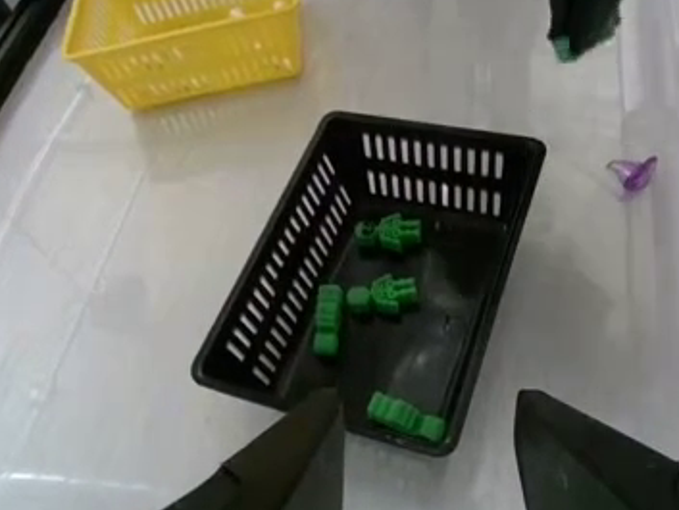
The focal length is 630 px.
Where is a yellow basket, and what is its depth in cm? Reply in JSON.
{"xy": [149, 10], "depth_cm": 45.9}
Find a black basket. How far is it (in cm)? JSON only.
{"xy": [449, 176], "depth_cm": 31.4}
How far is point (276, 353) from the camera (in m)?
0.30
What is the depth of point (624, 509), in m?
0.07
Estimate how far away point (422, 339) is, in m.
0.30
